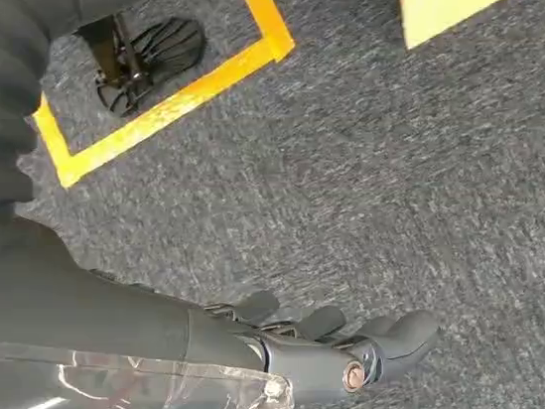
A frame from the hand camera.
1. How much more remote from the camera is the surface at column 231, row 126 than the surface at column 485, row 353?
13.9 cm
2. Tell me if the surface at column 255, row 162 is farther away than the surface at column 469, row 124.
yes
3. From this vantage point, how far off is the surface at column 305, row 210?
74.2 cm
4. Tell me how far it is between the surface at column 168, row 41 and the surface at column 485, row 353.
79.4 cm
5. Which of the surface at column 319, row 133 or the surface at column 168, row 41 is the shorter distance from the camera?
the surface at column 319, row 133
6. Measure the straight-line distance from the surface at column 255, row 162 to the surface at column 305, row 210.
12.5 cm
